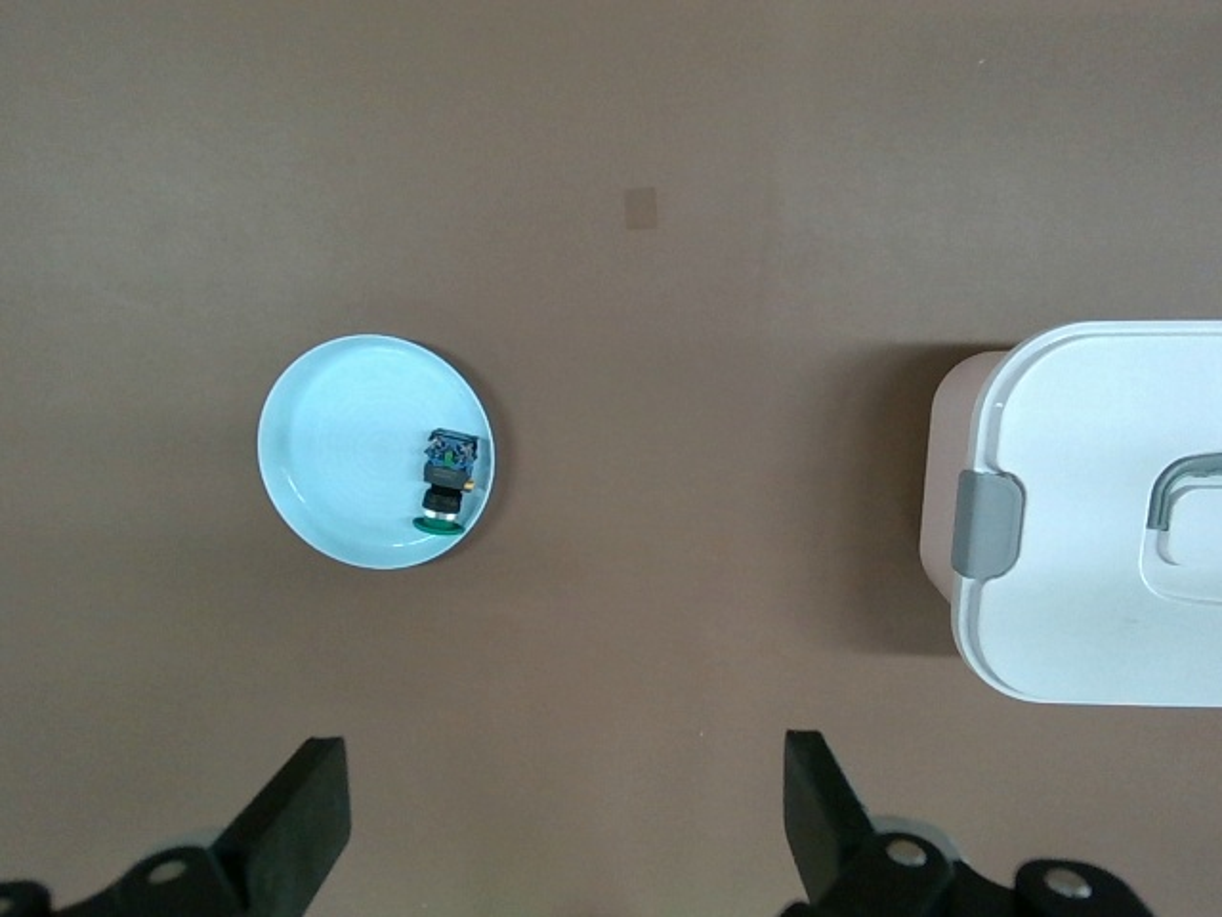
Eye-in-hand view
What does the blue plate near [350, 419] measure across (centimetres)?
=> Somewhere near 18.4 centimetres.
